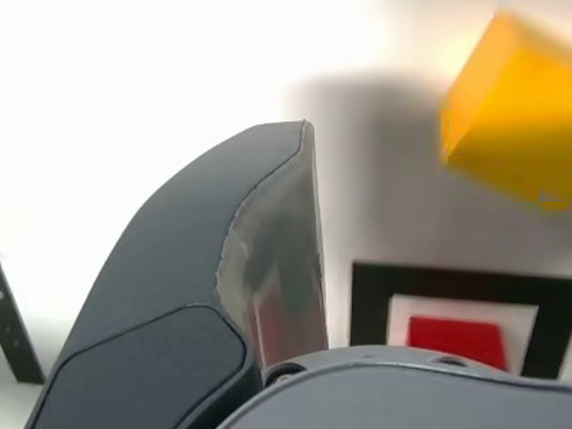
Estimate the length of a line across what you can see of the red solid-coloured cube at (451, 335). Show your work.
Physical span: about 4.2 cm
Edges: (409, 324), (502, 348)
Span in pixels = sqrt((502 - 409)^2 + (348 - 324)^2) = 96 px
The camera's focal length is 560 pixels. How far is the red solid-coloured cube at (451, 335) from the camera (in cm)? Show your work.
Depth = focal length * physical span / span in pixels = 560 * 4.2 / 96 = 24.5 cm
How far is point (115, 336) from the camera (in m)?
0.073
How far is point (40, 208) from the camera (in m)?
0.248
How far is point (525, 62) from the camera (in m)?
0.145
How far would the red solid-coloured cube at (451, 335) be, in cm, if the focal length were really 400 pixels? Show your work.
Depth = focal length * physical span / span in pixels = 400 * 4.2 / 96 = 17.5 cm
